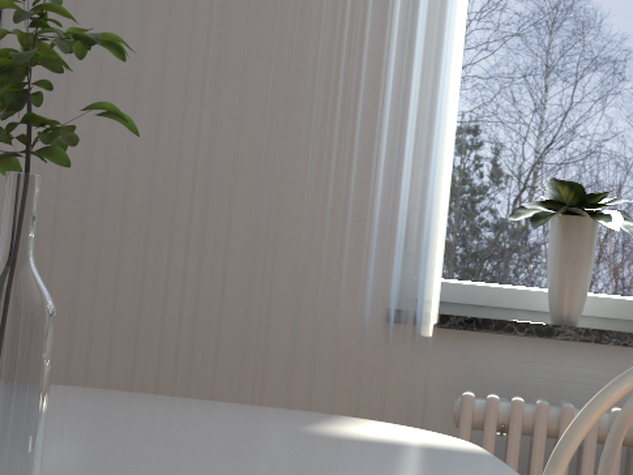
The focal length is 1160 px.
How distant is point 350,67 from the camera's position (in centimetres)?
250

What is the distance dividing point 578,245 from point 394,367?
47 centimetres

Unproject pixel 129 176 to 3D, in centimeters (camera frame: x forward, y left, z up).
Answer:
(255, 40, 13)

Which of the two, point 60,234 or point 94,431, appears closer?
point 94,431

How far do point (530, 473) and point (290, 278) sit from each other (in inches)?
26.0

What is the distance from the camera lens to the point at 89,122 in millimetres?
2587

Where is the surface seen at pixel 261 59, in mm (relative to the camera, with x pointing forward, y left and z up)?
(2537, 117, 382)

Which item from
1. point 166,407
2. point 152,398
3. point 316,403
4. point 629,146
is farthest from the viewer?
point 629,146

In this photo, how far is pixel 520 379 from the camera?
247cm

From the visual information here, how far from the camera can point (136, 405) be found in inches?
55.0

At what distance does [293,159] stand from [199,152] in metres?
0.21

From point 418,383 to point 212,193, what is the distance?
60cm

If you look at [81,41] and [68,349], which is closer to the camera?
[81,41]

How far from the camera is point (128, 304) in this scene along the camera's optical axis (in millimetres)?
2535

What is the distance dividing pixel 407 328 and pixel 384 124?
0.44m

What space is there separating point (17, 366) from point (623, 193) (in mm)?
2321

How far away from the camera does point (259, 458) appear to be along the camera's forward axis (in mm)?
999

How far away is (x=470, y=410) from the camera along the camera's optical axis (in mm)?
2263

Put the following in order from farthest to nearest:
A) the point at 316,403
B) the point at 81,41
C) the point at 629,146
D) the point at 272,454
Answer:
the point at 629,146 > the point at 316,403 > the point at 272,454 > the point at 81,41

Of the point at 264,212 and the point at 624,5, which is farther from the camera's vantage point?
the point at 624,5

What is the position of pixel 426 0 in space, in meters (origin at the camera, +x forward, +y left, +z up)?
(2.48, -0.23, 0.50)

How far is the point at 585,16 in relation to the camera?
277 centimetres

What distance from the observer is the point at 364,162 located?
247 cm
